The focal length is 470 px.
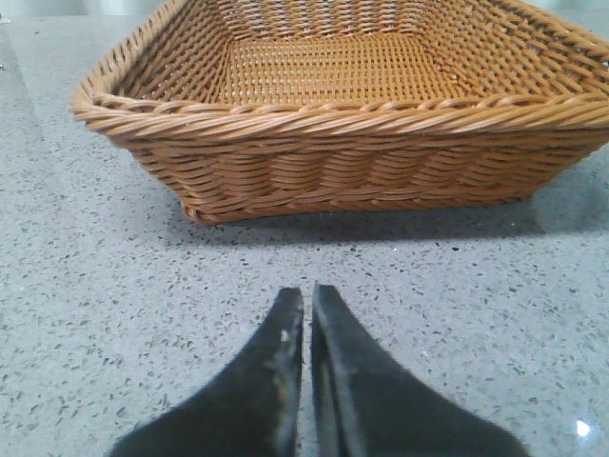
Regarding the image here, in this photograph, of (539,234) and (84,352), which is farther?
(539,234)

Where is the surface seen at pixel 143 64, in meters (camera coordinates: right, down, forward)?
(-0.081, -0.072, 0.236)

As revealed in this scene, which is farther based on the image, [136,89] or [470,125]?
[136,89]

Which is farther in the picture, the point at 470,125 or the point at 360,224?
the point at 360,224

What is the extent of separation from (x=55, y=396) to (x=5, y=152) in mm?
196

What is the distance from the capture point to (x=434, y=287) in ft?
0.616

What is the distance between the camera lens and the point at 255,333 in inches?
3.63

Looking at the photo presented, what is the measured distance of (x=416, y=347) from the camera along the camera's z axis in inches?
6.45

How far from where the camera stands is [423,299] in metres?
0.182

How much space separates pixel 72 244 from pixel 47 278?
23mm

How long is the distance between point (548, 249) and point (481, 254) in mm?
30

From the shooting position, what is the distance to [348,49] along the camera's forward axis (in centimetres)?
40.5

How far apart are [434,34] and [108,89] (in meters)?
0.294

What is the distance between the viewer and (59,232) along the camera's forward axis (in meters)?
0.221

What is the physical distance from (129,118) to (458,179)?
136mm

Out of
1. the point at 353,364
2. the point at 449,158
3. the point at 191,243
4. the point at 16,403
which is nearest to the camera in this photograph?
the point at 353,364

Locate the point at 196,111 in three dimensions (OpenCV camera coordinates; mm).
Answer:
(-38, -34, 165)

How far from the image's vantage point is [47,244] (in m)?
0.214

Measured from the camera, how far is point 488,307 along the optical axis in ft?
0.585

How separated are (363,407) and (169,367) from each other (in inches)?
4.42

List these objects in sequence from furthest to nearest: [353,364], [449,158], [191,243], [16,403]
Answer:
[191,243] > [449,158] > [16,403] > [353,364]

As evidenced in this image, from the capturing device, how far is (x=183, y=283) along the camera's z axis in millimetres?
191

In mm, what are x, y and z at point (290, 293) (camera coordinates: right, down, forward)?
(-3, 20, 113)
